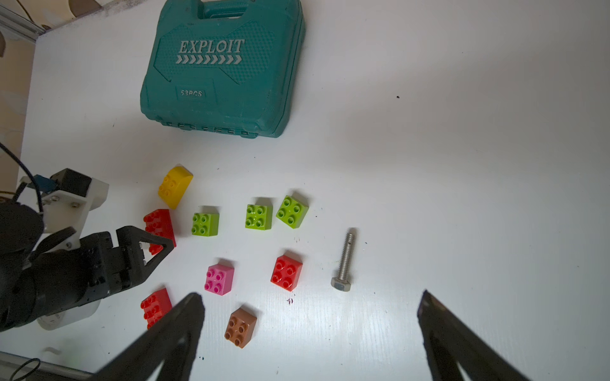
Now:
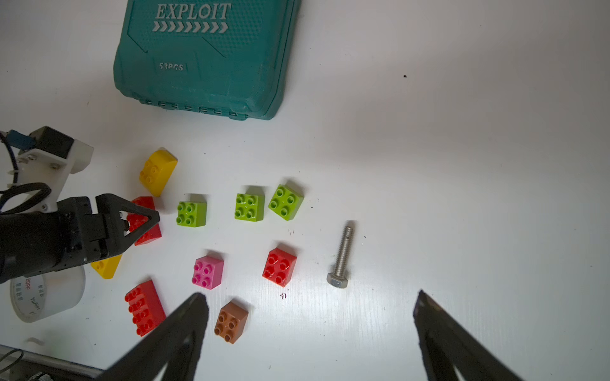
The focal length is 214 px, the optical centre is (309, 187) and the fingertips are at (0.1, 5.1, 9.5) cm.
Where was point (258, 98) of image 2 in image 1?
[267, 119]
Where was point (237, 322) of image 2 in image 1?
[246, 326]
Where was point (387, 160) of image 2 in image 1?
[385, 170]
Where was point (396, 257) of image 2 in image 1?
[396, 261]
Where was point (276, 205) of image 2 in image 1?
[284, 214]
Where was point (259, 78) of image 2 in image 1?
[269, 102]
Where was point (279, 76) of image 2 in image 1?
[285, 100]
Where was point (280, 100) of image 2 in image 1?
[287, 119]
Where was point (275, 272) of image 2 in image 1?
[283, 277]
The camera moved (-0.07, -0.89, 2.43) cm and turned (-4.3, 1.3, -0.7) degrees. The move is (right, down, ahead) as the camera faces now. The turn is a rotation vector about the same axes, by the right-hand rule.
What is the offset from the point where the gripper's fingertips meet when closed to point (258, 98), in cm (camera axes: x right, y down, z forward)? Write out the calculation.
In image 1: (267, 119)
Lens distortion: small
With the camera's turn undone = (267, 119) rotated by (4.3, -1.3, 0.7) degrees = (262, 100)
Shift in x = 262 − 258 = 4 px, too small to triangulate
Depth by eye ≈ 24.8 cm
Right of the camera ≈ -6.0 cm
Down from the camera ≈ -9.6 cm
Offset = (right, down, depth) − fingertips = (-6.0, -9.6, 24.8) − (0.1, 5.1, 9.5) = (-6.1, -14.7, 15.3) cm
Between the fingers? no
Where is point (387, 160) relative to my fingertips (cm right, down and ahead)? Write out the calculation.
In image 1: (385, 170)
Lens distortion: small
With the camera's turn undone = (385, 170) rotated by (4.3, -1.3, 0.7) degrees = (381, 155)
Shift in x = 381 − 387 = -6 px, too small to triangulate
Depth by eye ≈ 25.5 cm
Right of the camera ≈ 9.3 cm
Down from the camera ≈ -3.0 cm
Offset = (right, down, depth) − fingertips = (9.3, -3.0, 25.5) − (0.1, 5.1, 9.5) = (9.2, -8.1, 16.0) cm
Between the fingers? no
